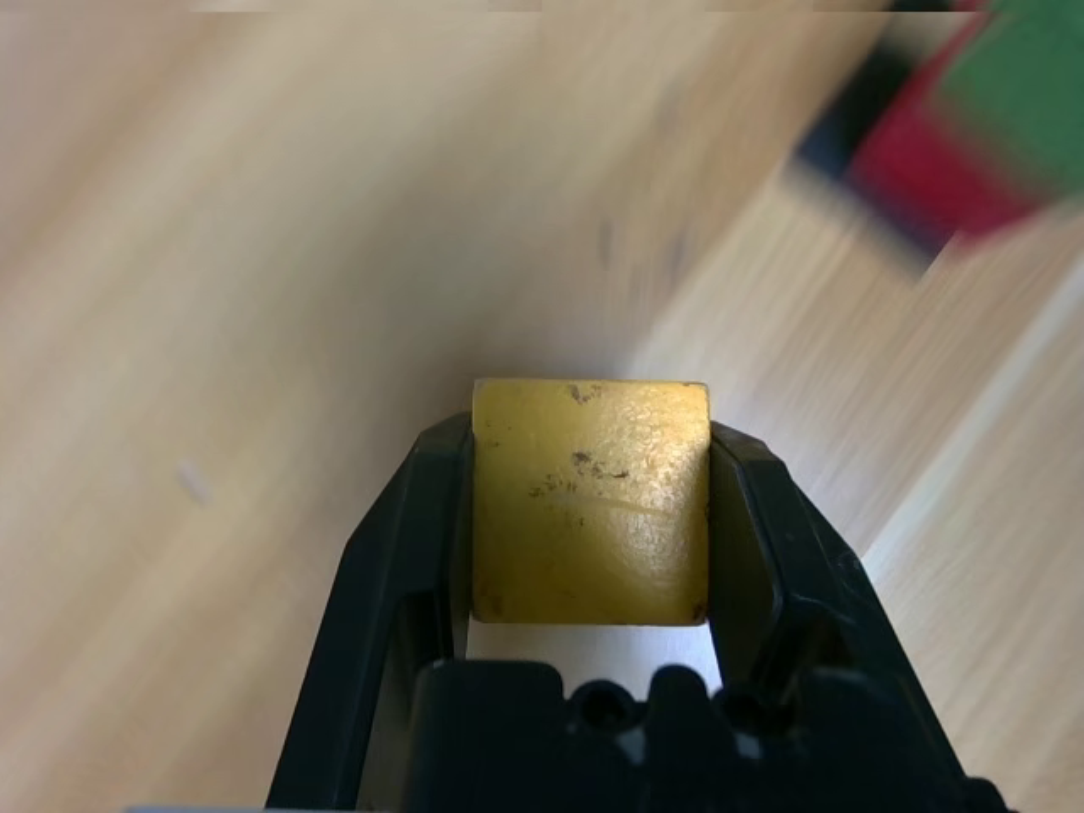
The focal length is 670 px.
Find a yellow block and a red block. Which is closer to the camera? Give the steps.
Yellow block: at (588, 503), depth ~ 10.6 cm
Red block: at (925, 163), depth ~ 14.9 cm
Depths: 10.6 < 14.9
Closer to the camera: yellow block
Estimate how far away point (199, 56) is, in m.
0.168
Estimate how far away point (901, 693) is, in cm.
6.6
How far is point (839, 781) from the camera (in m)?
0.056
